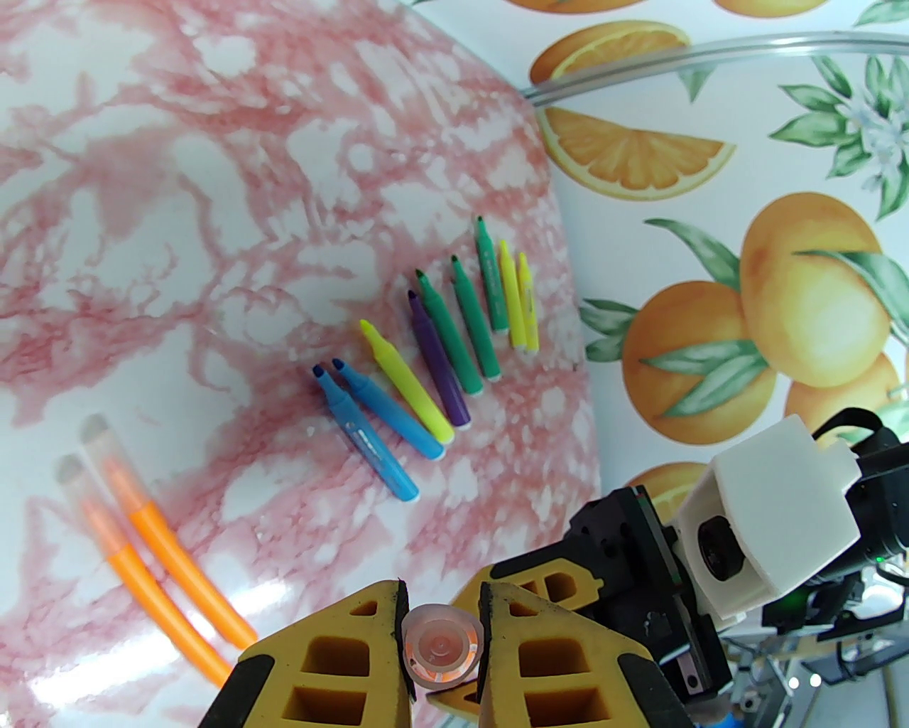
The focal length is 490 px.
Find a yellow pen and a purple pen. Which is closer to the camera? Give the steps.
Yellow pen: at (509, 276), depth ≈ 50.4 cm
Purple pen: at (430, 345), depth ≈ 37.2 cm
Comparison: 37.2 < 50.4
Answer: purple pen
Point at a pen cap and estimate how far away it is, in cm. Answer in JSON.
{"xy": [102, 446], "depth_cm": 16.6}
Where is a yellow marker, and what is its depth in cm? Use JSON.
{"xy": [386, 355], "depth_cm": 32.3}
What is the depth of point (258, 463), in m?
0.24
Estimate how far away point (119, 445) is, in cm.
17.4
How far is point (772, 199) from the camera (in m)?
0.58
